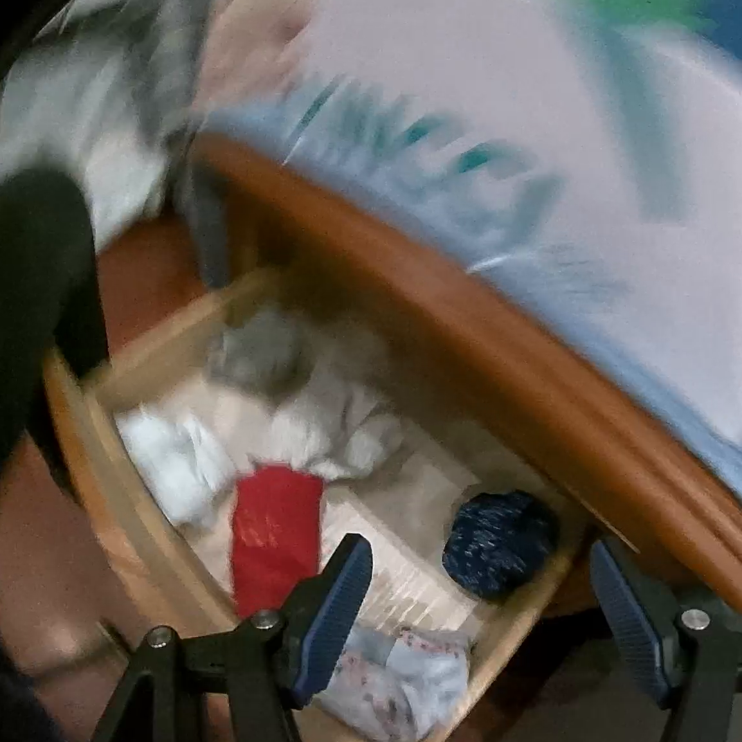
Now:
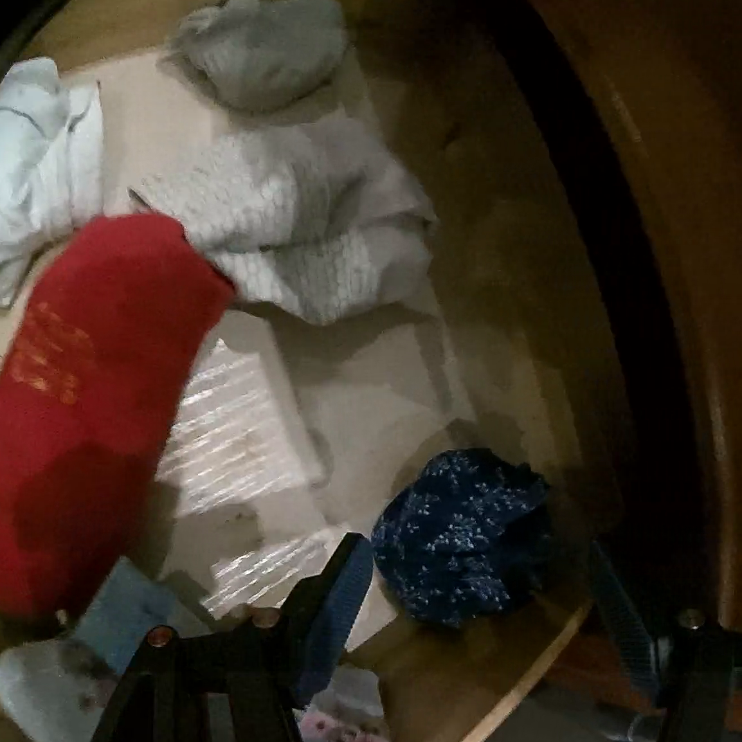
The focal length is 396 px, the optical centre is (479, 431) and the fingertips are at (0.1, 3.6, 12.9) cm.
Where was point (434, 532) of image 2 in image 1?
[467, 545]
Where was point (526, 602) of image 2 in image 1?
[539, 563]
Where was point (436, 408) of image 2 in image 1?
[452, 485]
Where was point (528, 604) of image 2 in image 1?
[541, 564]
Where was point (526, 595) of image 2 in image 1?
[538, 559]
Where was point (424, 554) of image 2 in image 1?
[466, 558]
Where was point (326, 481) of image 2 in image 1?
[407, 544]
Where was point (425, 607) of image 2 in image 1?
[478, 585]
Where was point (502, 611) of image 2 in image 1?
[523, 572]
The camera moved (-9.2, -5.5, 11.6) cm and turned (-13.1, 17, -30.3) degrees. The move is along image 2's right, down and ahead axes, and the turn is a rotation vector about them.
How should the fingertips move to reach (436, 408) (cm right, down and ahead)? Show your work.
In image 1: (452, 485)
Lens distortion: small
Corrected for the turn = (452, 485) rotated by (13.1, -17, 30.3) degrees = (331, 343)
Disparity in x = 331 - 436 = -105 px
Pixels from centre = 331 - 479 = -148 px
Depth = (focal length * move right - pixels from centre * move ahead) / disparity = (396 * (-9.2) - (-148) * 11.6) / (-105) = (-3643.2 - (-1716.8)) / (-105) = -1926.4 / (-105) = 18.3 cm
Right of the camera = (x - centre x) * depth / focal length = (436 - 479) * 18.3 / 396 = -2.0 cm
Down from the camera = (y - centre y) * depth / focal length = (408 - 431) * 18.3 / 396 = -1.1 cm
From the fingertips = (right, down, depth) - fingertips = (-2.0, -1.1, 18.3) - (0.1, 3.6, 12.9) = (-2.1, -4.7, 5.4) cm
Between the fingers? no
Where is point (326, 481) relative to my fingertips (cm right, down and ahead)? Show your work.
In image 1: (407, 544)
Lens distortion: small
Corrected for the turn = (407, 544) rotated by (13.1, -17, 30.3) degrees = (254, 373)
Disparity in y = 373 - 481 = -108 px
Pixels from centre = 373 - 431 = -58 px
Depth = (focal length * move down - pixels from centre * move ahead) / disparity = (396 * (-5.5) - (-58) * 11.6) / (-108) = (-2178 - (-672.8)) / (-108) = -1505.2 / (-108) = 13.9 cm
Right of the camera: about -5.7 cm
Down from the camera: about 1.9 cm
From the fingertips = (right, down, depth) - fingertips = (-5.7, 1.9, 13.9) - (0.1, 3.6, 12.9) = (-5.8, -1.7, 1.0) cm
Between the fingers? no
